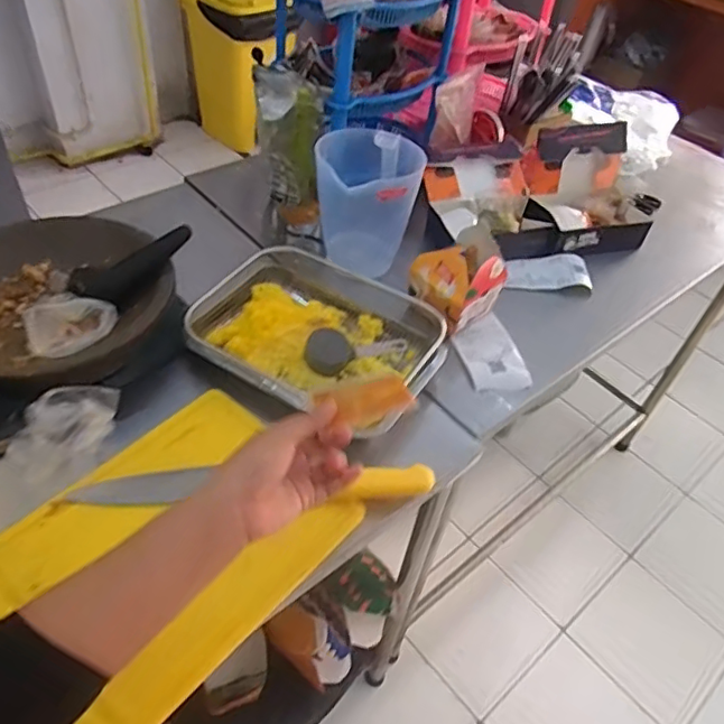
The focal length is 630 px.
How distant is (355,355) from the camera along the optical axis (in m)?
0.802

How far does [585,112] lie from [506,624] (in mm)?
1194

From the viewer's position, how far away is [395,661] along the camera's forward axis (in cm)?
143.8

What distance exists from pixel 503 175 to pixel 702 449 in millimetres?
1400

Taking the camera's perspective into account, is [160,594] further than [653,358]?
No

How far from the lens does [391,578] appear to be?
1.057m

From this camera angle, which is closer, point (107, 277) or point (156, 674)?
point (156, 674)

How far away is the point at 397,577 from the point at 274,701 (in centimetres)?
38.1

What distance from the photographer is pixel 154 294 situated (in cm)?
78.1

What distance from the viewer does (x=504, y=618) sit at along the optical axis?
1.546m

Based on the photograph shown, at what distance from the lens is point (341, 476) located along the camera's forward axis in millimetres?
517

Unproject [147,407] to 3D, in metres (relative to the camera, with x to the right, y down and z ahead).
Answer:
(-0.265, 0.056, 0.773)

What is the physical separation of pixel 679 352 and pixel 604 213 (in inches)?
29.46

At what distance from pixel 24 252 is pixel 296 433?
0.574 m

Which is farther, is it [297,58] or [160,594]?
[297,58]

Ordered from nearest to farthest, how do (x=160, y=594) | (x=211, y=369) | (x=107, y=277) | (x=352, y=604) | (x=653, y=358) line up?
(x=160, y=594) → (x=107, y=277) → (x=211, y=369) → (x=352, y=604) → (x=653, y=358)

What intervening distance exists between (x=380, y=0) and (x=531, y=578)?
1.356 meters

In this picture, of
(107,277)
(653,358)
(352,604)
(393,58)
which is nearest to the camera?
(107,277)

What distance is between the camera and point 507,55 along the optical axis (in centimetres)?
115.7

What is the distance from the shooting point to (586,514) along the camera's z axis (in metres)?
1.742

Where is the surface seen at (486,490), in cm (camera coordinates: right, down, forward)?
(35.4, 36.4, 177.8)

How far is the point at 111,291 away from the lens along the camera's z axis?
77.6 cm

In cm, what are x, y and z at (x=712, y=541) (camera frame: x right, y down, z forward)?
(100.0, 51.4, 179.1)
